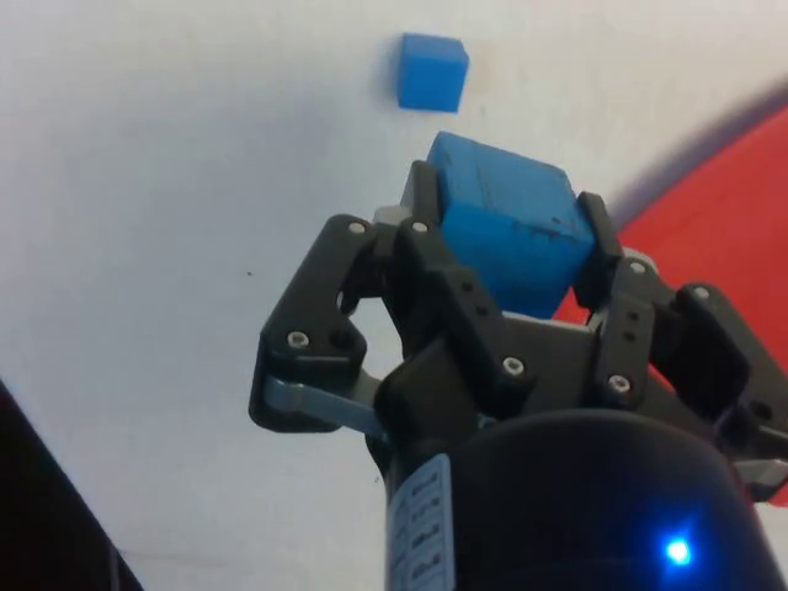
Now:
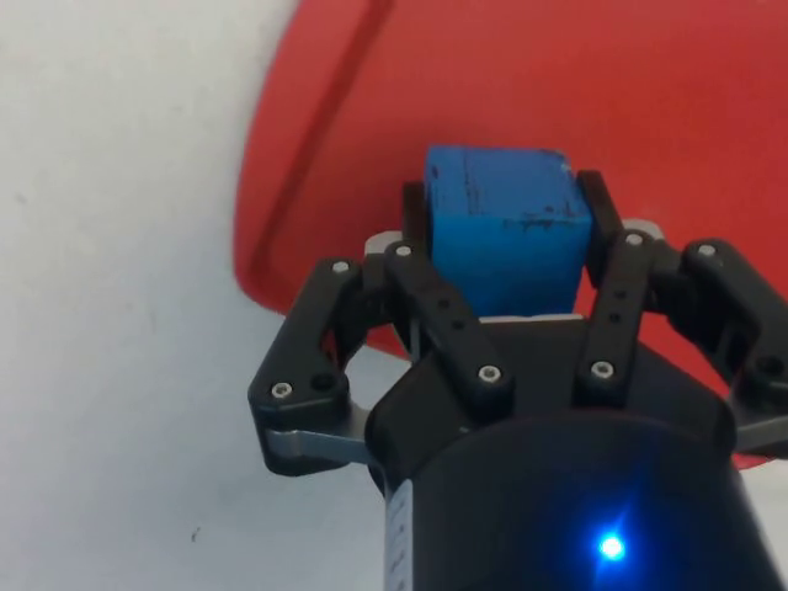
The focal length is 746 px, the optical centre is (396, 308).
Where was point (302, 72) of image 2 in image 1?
[692, 195]
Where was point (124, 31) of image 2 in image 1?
[571, 130]
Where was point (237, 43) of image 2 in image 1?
[636, 156]
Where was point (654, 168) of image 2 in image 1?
out of view
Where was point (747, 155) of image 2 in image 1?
out of view
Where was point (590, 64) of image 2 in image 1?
out of view
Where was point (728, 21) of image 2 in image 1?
out of view
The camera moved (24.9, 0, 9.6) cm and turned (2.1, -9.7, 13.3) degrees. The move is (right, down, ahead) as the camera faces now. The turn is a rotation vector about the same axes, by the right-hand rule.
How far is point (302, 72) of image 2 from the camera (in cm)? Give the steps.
In image 1: (692, 195)
Lens distortion: small
Corrected for the turn = (692, 195) rotated by (-2.1, 9.7, -13.3) degrees = (812, 129)
Disparity in x = 812 - 302 = 510 px
Pixels from centre = 812 - 396 = 416 px
Depth = (focal length * move right - pixels from centre * move ahead) / disparity = (746 * 24.9 - 416 * 9.6) / 510 = (18575.4 - 3993.6) / 510 = 14581.8 / 510 = 28.6 cm
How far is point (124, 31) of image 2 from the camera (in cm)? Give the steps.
In image 1: (571, 130)
Lens distortion: small
Corrected for the turn = (571, 130) rotated by (-2.1, 9.7, -13.3) degrees = (662, 98)
Disparity in x = 662 - 124 = 538 px
Pixels from centre = 662 - 396 = 266 px
Depth = (focal length * move right - pixels from centre * move ahead) / disparity = (746 * 24.9 - 266 * 9.6) / 538 = (18575.4 - 2553.6) / 538 = 16021.8 / 538 = 29.8 cm
